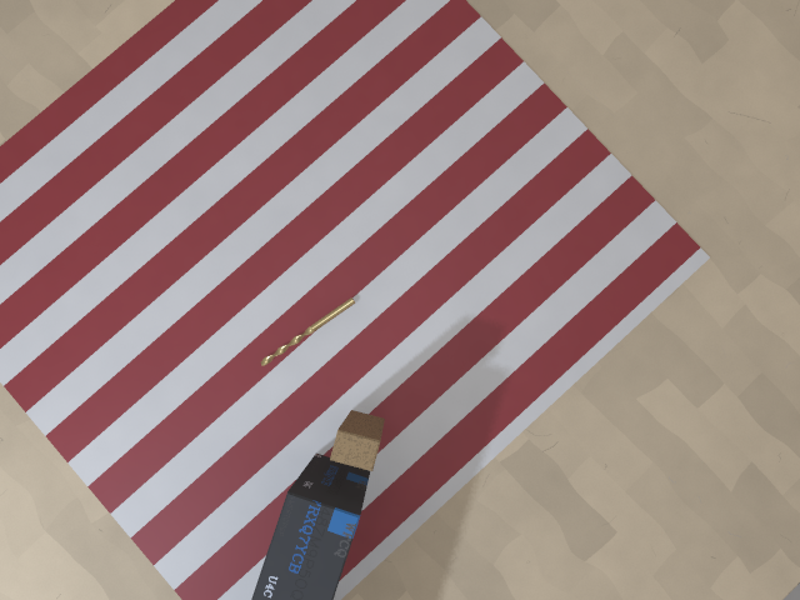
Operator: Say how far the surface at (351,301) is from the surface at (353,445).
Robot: 10 centimetres
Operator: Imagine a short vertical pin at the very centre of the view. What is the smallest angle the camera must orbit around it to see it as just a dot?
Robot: 4 degrees
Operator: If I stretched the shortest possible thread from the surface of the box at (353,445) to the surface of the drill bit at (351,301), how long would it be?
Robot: 5 centimetres
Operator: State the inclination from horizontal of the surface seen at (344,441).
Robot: 1 degree
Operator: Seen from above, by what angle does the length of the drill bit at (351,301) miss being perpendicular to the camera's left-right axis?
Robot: 55 degrees
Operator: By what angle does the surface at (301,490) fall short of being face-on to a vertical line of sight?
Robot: 89 degrees
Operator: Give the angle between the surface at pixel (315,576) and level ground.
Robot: 0 degrees
